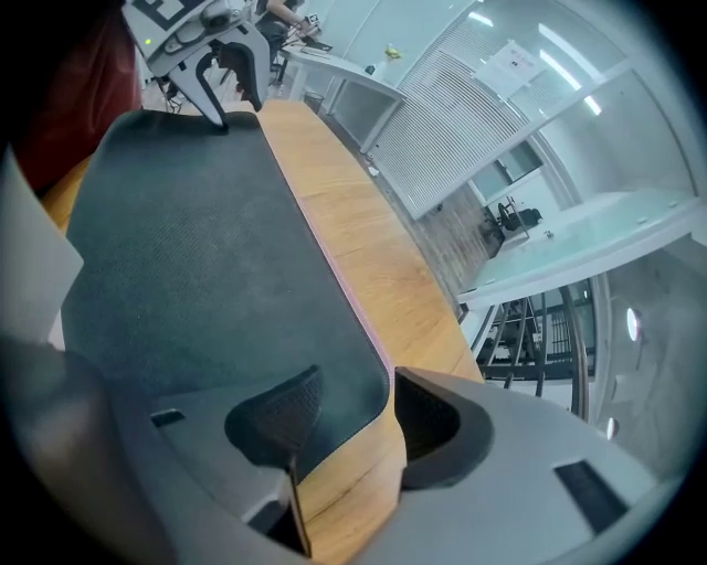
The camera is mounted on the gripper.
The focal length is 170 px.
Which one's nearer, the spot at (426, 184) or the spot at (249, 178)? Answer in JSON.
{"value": "spot at (249, 178)"}
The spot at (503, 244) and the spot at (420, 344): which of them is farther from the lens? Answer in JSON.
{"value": "spot at (503, 244)"}
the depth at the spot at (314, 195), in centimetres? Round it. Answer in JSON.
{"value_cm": 18}
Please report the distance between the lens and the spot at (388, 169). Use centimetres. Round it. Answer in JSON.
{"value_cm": 144}
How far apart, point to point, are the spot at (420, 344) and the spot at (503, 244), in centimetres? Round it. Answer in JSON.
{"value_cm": 417}
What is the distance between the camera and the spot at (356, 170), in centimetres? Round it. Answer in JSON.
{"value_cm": 23}
